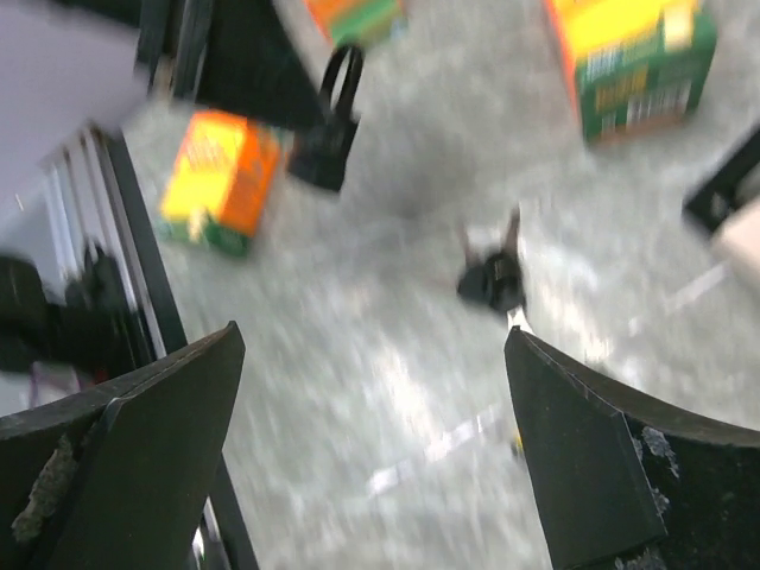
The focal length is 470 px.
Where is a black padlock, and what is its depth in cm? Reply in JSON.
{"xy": [321, 151], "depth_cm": 25.9}
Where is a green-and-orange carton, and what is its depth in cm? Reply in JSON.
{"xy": [637, 58], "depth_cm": 25.8}
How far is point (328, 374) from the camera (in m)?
0.357
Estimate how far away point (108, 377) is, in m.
0.440
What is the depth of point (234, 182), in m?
0.399
